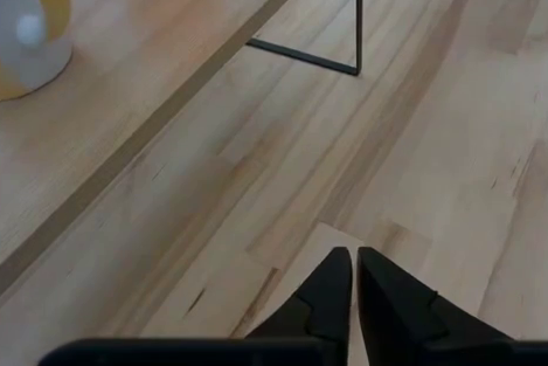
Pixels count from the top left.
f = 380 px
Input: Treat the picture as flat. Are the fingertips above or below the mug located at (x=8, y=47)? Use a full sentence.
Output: The fingertips appear below the mug located at (x=8, y=47) in the picture.
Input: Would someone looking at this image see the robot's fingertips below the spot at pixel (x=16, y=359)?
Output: No.
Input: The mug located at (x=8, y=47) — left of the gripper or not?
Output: yes
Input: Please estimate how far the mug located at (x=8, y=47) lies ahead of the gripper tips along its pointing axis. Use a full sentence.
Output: The remaining forward travel before the fingers are even with the mug located at (x=8, y=47) is 85 millimetres.
